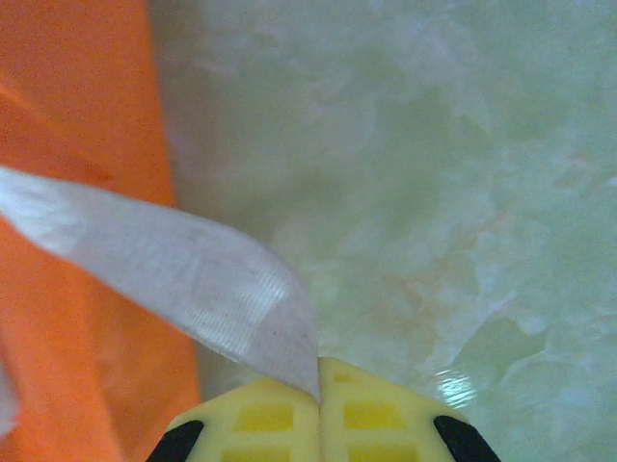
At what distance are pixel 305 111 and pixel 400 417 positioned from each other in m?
0.131

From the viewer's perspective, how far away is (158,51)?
16.1 cm

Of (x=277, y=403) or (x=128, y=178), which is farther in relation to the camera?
(x=128, y=178)

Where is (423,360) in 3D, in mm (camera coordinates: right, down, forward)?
(53, 61, 176)

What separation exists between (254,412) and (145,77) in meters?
0.146

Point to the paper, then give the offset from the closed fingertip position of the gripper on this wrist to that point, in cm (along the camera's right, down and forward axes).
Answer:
(78,144), offset (-9.6, -7.1, 5.7)

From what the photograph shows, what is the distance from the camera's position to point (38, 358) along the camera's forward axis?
0.168 m

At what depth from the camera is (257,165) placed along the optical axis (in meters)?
0.166

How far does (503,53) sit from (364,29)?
0.203 ft

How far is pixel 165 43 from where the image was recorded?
0.160 metres

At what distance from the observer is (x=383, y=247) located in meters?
0.171

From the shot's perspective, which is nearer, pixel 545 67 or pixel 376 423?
pixel 376 423

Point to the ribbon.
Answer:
(194,279)

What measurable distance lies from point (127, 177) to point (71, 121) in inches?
1.15

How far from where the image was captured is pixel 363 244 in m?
0.170

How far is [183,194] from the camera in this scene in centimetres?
16.7

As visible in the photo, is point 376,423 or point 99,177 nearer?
point 376,423

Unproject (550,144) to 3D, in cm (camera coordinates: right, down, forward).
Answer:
(10.7, -3.9, 16.7)

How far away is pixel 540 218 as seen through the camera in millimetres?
170
